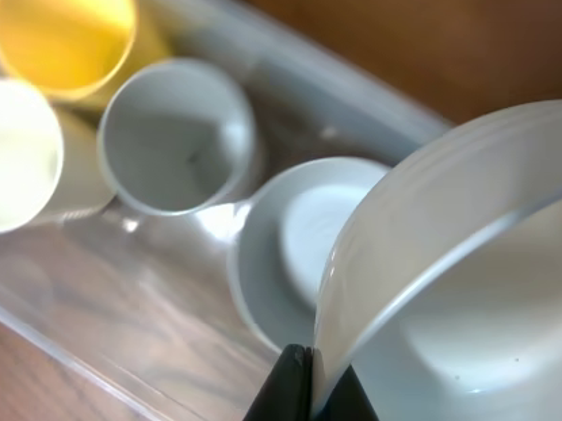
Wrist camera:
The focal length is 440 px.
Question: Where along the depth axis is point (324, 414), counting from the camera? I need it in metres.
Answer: 0.069 m

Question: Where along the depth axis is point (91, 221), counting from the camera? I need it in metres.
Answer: 0.319 m

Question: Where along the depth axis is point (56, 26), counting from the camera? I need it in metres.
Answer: 0.249 m

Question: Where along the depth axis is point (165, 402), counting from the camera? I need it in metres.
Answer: 0.309 m

